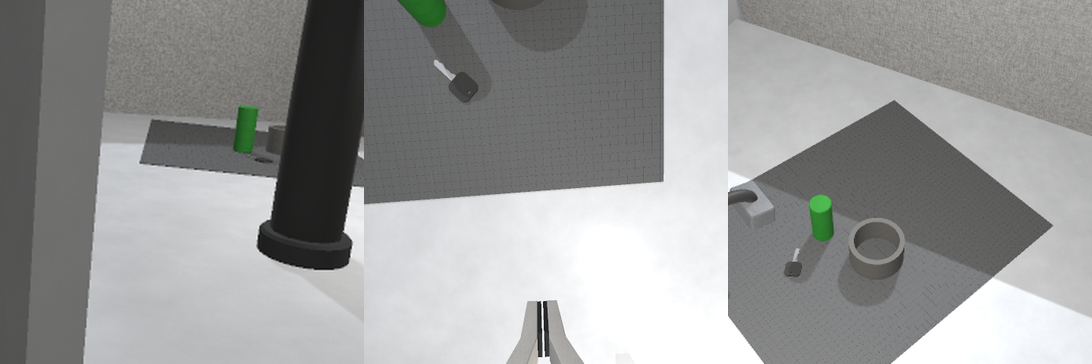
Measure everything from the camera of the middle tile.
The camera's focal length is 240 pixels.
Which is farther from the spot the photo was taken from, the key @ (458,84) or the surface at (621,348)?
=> surface at (621,348)
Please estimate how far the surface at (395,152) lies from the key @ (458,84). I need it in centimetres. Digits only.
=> 10.9
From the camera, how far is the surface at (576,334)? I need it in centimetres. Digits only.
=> 32.7
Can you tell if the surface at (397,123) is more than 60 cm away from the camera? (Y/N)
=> N
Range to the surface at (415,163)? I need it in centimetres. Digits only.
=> 28.4
